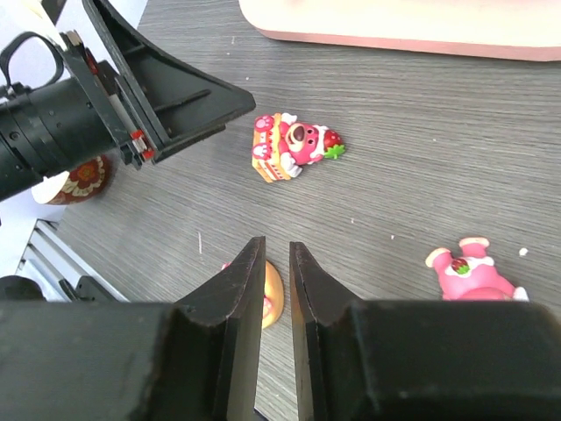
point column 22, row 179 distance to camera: 9.0 inches
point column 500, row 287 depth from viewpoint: 7.5 inches
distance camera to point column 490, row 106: 9.3 inches
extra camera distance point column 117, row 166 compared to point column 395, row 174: 8.9 inches
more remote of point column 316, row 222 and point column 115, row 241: point column 115, row 241
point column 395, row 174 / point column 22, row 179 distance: 10.4 inches
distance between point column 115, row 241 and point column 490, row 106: 17.1 inches
